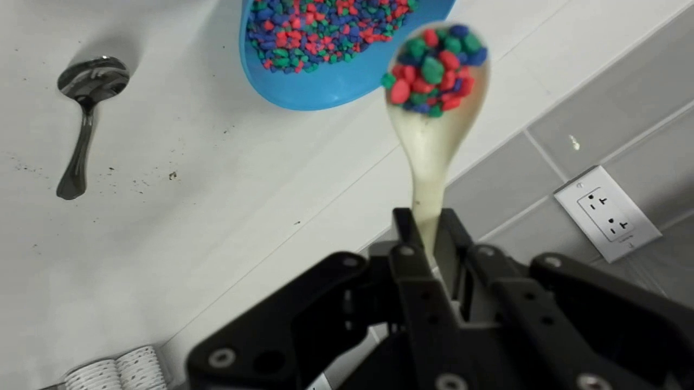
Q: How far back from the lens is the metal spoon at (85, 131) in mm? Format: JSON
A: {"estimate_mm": 314}
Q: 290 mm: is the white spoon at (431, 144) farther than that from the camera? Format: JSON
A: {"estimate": false}
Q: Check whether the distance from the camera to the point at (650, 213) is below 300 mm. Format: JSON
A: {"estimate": false}
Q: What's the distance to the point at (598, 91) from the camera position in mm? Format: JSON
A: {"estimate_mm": 525}
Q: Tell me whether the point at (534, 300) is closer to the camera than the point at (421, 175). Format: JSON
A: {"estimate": true}
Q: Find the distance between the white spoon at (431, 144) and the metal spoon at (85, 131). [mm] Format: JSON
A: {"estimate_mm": 292}
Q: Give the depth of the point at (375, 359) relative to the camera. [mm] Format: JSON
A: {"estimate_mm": 85}
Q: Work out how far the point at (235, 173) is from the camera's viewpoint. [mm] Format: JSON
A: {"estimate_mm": 493}
